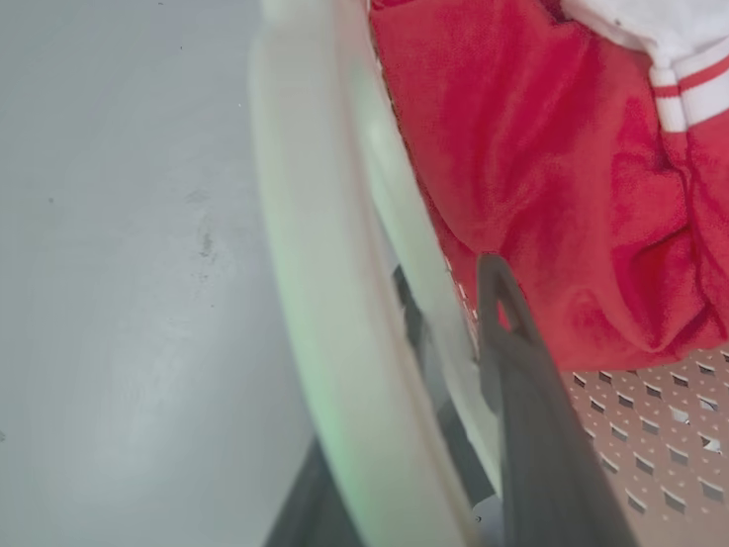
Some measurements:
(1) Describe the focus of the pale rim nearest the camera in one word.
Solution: blurry
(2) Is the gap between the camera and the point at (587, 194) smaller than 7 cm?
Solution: no
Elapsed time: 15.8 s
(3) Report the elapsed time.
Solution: 15.8 s
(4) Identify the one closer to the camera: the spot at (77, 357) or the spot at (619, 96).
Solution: spot at (619, 96)
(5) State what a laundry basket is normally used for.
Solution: holding clothes
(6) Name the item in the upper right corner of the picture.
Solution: red and white fabric
